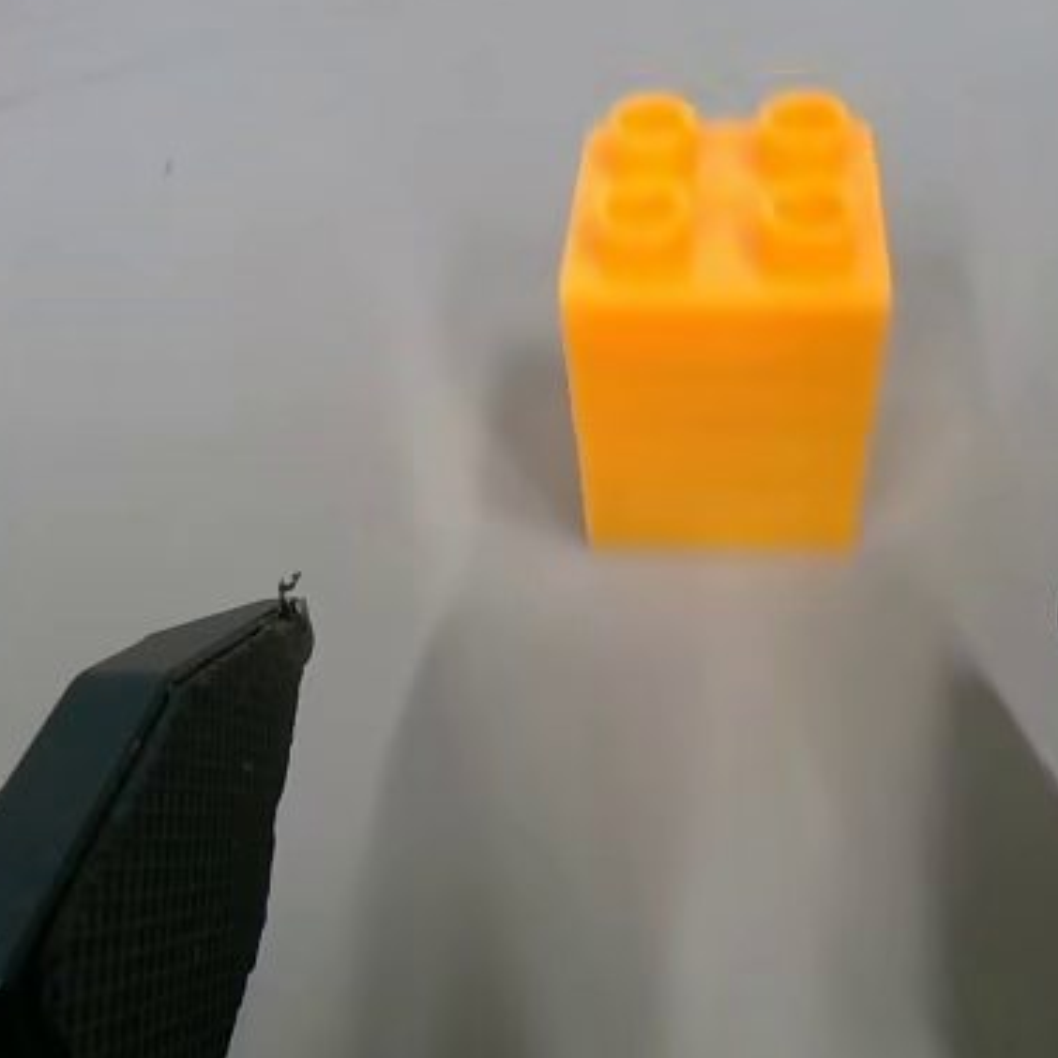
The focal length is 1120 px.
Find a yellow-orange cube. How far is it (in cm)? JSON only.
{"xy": [727, 271], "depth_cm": 10.1}
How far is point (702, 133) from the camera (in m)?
0.112
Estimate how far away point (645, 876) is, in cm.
10.4
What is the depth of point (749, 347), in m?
0.102
